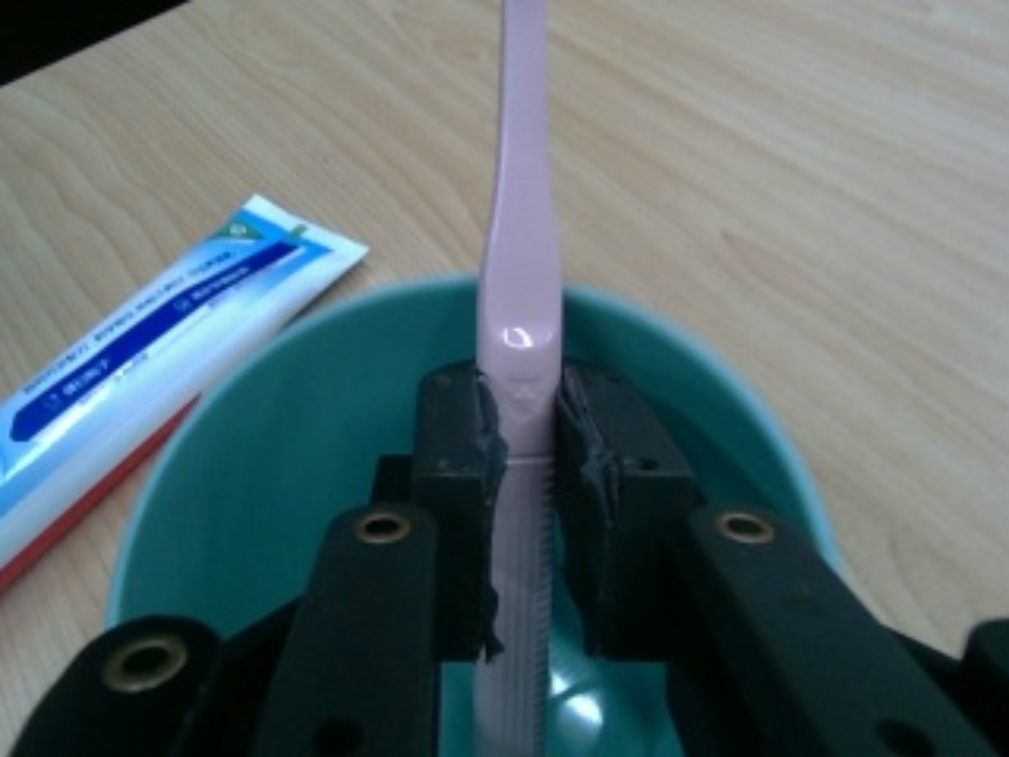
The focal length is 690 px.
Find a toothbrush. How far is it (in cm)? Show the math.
Position in the image: (518, 351)
Edge pixels: (483, 378), (555, 378)
Size in the image = 555 − 483 = 72 px
Actual size ≈ 1.0 cm
Distance from the camera = focal length × actual size ÷ size in the image = 690 × 1.0 ÷ 72 = 9.6 cm
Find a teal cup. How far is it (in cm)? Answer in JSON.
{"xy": [266, 465], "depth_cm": 11.5}
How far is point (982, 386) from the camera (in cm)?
19.6
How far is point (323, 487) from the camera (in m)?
0.13
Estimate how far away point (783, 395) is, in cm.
20.2
